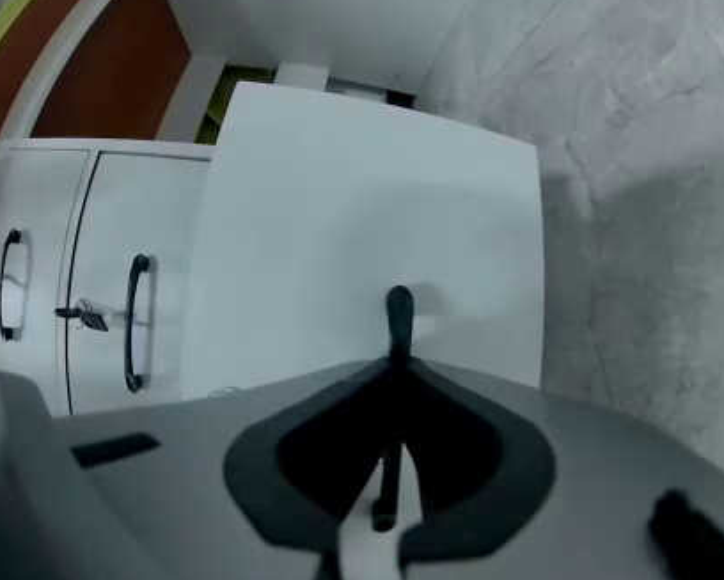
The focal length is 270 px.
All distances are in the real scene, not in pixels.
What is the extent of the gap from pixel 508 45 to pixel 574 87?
173 millimetres

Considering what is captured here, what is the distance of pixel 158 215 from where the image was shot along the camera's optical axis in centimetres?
20.3

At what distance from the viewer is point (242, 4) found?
384 millimetres

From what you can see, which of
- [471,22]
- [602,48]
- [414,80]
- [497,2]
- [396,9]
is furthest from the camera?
[414,80]

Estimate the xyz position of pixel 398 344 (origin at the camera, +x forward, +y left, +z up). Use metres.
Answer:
(0.118, -0.016, -0.024)

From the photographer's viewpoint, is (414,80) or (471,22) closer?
(471,22)

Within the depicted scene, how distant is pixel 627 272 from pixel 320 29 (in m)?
0.76

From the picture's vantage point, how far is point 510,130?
265mm

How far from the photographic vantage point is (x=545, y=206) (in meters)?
0.22

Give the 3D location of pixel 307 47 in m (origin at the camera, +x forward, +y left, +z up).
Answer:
(0.522, 0.165, 0.620)

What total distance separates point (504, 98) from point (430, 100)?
0.37m

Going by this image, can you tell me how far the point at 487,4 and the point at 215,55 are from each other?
0.74 m

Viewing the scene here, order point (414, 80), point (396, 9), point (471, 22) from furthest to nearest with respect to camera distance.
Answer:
point (414, 80)
point (396, 9)
point (471, 22)

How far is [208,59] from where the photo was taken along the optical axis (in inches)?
21.90

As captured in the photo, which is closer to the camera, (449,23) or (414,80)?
(449,23)

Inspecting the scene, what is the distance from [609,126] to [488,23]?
34.3cm

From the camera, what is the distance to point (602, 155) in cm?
14.6

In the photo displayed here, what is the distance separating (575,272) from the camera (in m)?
0.19

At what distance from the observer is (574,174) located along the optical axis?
7.06 inches

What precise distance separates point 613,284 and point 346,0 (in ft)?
2.28

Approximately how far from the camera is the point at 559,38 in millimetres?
155

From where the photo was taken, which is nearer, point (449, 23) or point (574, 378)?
point (574, 378)

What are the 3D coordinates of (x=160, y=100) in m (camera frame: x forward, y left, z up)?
(0.515, 0.551, 0.458)
